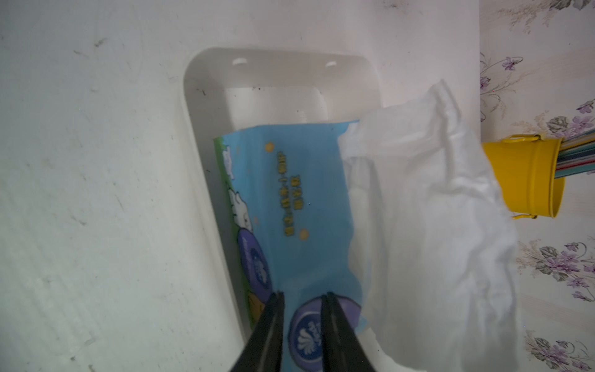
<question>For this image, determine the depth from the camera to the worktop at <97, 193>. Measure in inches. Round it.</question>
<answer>4 in</answer>
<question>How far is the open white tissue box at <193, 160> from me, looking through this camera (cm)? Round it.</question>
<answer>14 cm</answer>
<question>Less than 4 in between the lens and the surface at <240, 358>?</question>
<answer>yes</answer>
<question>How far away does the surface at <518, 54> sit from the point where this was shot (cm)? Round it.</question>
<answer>37 cm</answer>
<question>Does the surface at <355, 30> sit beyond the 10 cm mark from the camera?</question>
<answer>yes</answer>
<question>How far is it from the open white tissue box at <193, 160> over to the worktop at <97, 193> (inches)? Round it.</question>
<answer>2 in</answer>
